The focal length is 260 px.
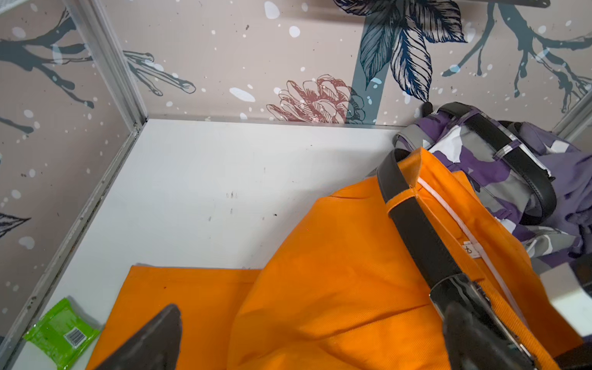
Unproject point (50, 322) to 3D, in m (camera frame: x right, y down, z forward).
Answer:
(-0.330, 0.172, 0.380)

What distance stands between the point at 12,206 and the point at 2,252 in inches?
2.46

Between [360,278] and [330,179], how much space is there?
27.5cm

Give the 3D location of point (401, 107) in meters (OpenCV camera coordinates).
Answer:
(0.292, -0.202, 0.691)

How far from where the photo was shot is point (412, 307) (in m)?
0.29

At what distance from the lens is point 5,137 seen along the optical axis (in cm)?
40.3

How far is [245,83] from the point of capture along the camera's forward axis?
642mm

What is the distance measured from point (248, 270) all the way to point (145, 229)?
202 mm

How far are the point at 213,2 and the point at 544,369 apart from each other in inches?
26.80

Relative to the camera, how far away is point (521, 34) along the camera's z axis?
0.55 meters

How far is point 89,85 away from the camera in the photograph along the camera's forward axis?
0.55 m

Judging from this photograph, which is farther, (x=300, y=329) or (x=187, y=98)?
(x=187, y=98)

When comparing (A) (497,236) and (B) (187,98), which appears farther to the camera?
(B) (187,98)

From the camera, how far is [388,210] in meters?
0.31

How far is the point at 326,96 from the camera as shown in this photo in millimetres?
668

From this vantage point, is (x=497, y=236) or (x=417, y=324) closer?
(x=417, y=324)

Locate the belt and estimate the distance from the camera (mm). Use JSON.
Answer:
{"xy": [415, 231], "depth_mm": 277}

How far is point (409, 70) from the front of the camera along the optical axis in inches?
24.38
